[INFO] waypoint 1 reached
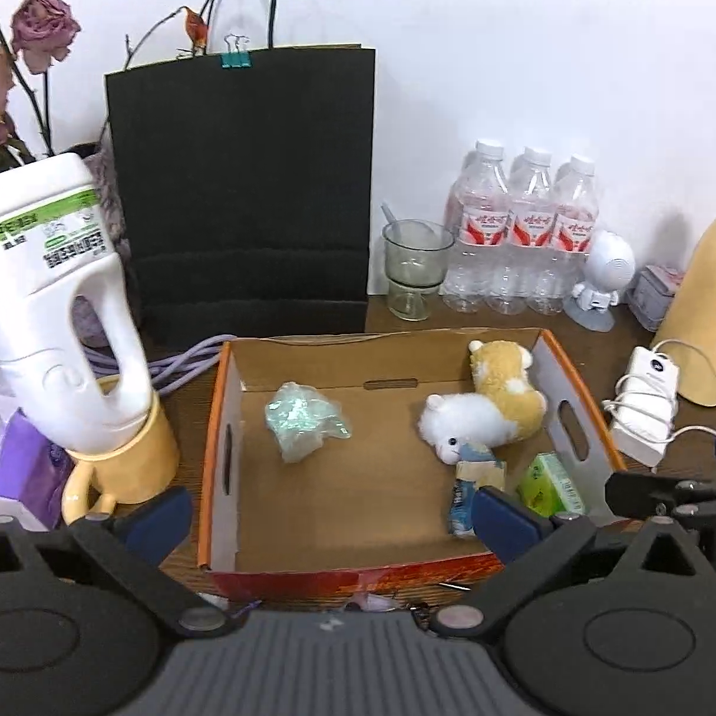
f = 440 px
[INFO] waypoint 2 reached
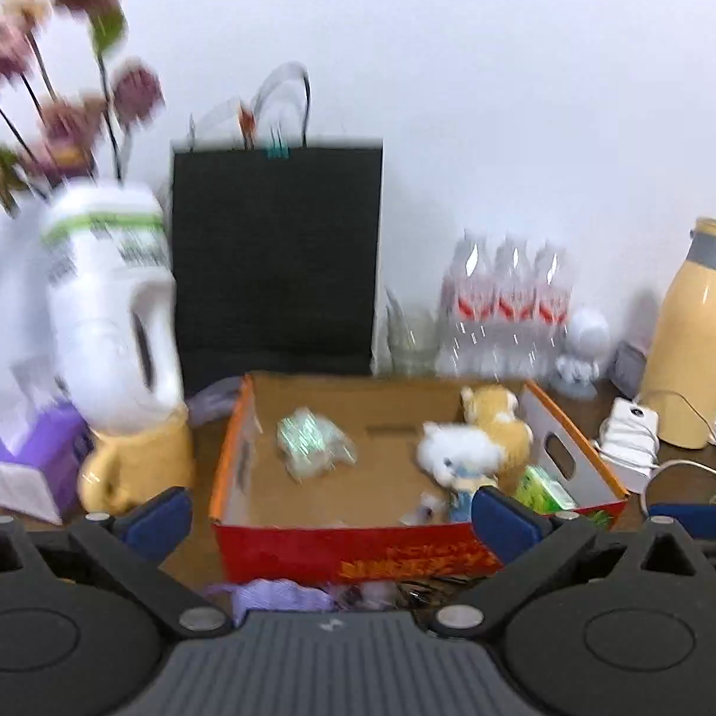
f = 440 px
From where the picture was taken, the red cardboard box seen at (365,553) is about twenty-nine centimetres away.
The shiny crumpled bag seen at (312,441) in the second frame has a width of six centimetres.
